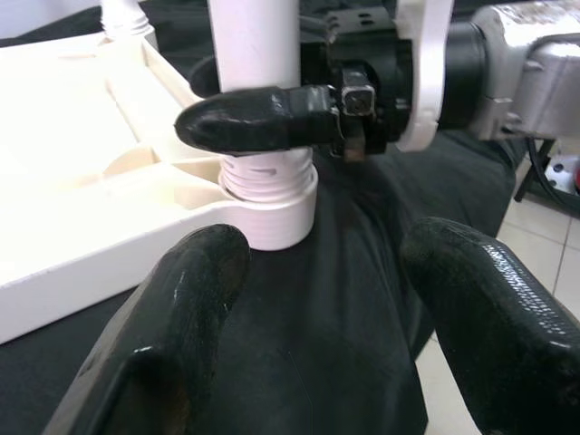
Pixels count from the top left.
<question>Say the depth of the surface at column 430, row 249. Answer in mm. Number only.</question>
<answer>87</answer>
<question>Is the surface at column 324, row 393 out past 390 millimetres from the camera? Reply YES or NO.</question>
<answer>NO</answer>
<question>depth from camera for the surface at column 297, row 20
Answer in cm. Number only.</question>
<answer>15.6</answer>
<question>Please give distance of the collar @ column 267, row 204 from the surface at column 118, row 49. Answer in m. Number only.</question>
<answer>0.257</answer>
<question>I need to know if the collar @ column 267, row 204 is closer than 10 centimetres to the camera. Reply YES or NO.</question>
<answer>NO</answer>
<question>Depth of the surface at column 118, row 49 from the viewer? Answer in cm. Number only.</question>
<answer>34.8</answer>
